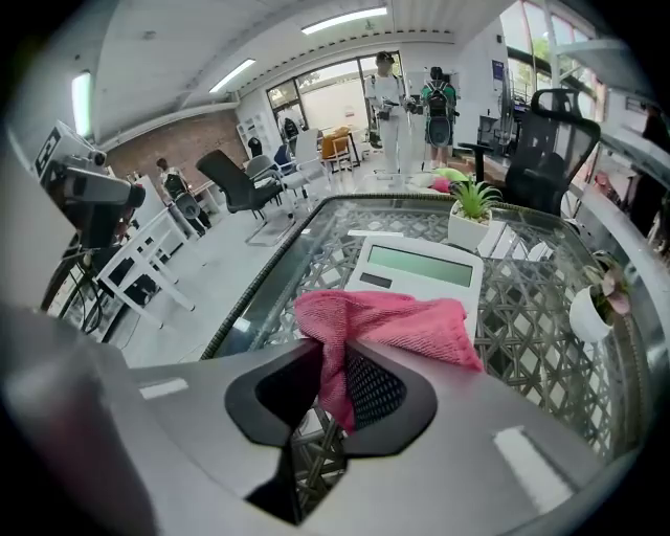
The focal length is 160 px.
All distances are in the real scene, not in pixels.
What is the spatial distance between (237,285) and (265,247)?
0.484 m

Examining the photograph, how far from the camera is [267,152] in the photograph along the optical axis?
393.2cm

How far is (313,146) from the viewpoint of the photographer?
1473 mm

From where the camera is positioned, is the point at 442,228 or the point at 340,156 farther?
the point at 340,156

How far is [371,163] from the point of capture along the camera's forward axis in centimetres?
295.2

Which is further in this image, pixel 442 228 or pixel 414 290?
pixel 442 228

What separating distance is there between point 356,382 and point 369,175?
2.901m

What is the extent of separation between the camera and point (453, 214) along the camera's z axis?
0.566 ft

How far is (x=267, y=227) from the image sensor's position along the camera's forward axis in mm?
1833

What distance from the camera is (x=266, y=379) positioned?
0.064 metres

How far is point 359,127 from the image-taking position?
10.092ft

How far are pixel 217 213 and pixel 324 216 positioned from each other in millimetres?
4037

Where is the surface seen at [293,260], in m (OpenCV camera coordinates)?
(-0.066, -0.005, 0.246)

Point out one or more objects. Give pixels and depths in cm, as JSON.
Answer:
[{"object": "pink cloth", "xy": [382, 324], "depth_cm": 10.1}, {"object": "white calculator", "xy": [421, 269], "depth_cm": 13.6}, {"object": "small potted plant", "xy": [470, 216], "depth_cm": 16.0}]

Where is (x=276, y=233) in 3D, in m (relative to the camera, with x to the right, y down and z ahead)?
(-0.643, -0.322, 1.671)

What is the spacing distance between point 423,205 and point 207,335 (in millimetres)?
1464

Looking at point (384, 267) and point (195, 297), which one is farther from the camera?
point (195, 297)

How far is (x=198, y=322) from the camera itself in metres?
1.029
